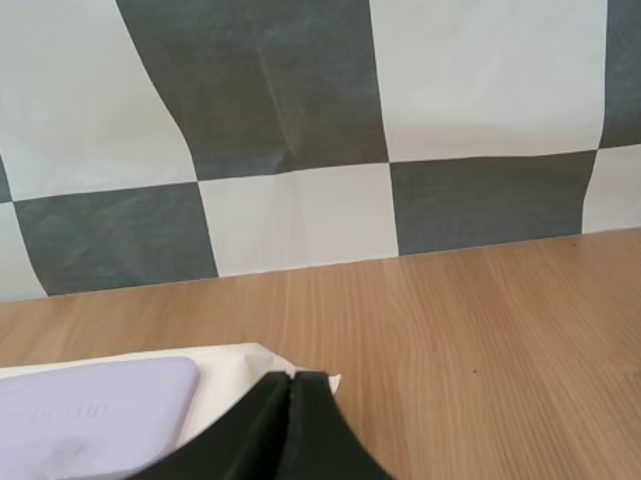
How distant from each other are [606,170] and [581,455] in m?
0.243

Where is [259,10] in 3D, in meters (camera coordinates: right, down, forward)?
(-0.039, -0.147, 0.351)

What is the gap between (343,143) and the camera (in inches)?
16.11

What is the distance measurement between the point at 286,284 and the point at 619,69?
0.292 meters

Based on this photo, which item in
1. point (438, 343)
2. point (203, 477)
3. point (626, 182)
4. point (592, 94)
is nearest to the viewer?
point (203, 477)

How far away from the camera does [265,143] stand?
0.417 metres

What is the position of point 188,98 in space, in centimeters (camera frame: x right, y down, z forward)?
(-9.4, -10.1, 39.6)

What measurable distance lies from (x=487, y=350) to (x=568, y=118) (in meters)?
0.186

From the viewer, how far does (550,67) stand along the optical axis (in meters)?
0.368

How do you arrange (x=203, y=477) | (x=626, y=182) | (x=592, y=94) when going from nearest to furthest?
(x=203, y=477), (x=592, y=94), (x=626, y=182)

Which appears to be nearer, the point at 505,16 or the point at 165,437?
the point at 165,437

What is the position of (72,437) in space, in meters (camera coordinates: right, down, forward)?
(-0.097, 0.077, 0.217)

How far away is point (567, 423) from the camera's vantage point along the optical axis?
27.2cm

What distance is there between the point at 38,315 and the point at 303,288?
21.6 centimetres

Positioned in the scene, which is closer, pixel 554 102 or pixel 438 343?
pixel 438 343

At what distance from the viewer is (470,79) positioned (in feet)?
1.224

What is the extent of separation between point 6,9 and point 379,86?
0.253 m

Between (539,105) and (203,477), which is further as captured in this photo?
(539,105)

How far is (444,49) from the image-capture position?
362 millimetres

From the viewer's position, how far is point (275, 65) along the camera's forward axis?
14.69 inches

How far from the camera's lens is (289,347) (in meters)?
0.363

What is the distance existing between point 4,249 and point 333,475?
0.484 m

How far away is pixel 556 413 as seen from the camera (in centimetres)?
27.8
